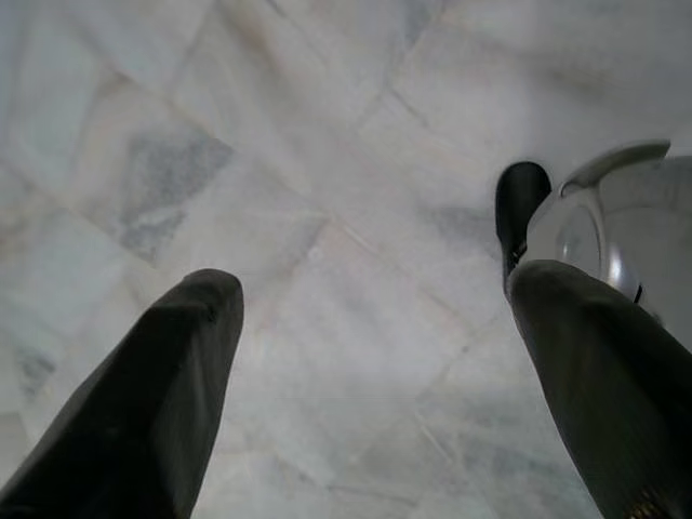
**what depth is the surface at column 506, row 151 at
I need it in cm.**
56.8

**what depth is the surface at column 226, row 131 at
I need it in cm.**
65.4

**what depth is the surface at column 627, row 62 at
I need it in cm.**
51.9

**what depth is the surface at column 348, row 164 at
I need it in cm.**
61.9

